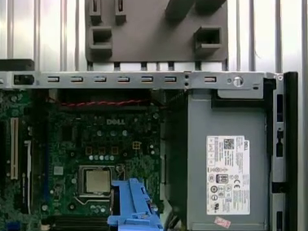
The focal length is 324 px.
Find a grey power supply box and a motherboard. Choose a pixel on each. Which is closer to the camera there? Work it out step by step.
Grey power supply box: at (228, 169), depth ~ 31.5 cm
Motherboard: at (89, 154), depth ~ 45.2 cm
Comparison: 31.5 < 45.2
Answer: grey power supply box
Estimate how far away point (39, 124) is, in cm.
41.5
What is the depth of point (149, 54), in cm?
46.5
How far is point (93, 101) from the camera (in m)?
0.32
